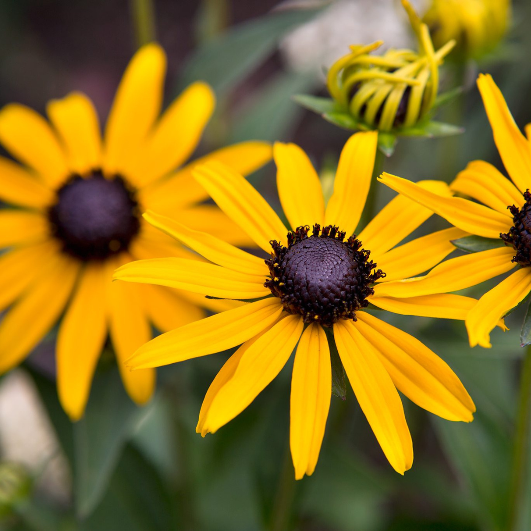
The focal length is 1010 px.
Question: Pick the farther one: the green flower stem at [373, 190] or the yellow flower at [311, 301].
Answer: green flower stem

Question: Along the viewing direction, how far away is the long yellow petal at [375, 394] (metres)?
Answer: 0.150

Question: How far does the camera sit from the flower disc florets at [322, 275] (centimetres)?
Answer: 15.8

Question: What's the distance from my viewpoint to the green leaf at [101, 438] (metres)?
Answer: 0.196

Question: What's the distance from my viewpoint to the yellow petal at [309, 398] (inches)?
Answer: 5.8

